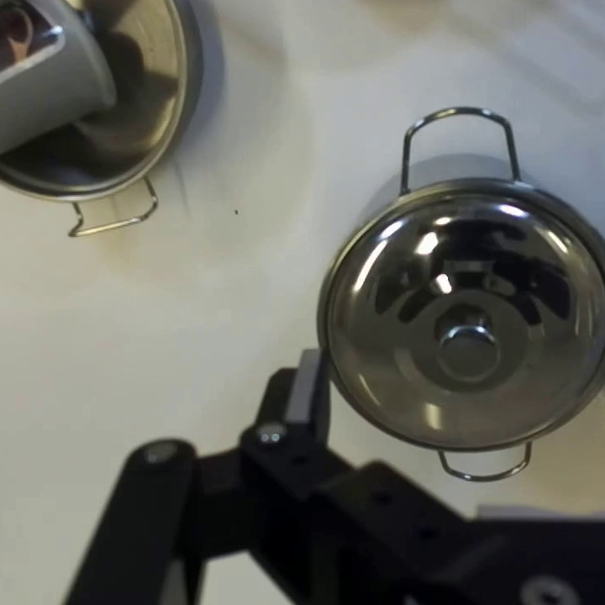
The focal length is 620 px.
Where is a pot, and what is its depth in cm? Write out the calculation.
Position in the image: (474, 295)
Edge pixels: (390, 434), (547, 192)
Size in pixels = √((547 - 390)² + (434 - 192)²) = 288 px
Actual size ≈ 9.0 cm
Distance from the camera = focal length × actual size / size in pixels = 620 × 9.0 / 288 = 19.4 cm
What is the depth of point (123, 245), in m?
0.271
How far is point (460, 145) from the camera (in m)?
0.242
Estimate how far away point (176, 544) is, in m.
0.089
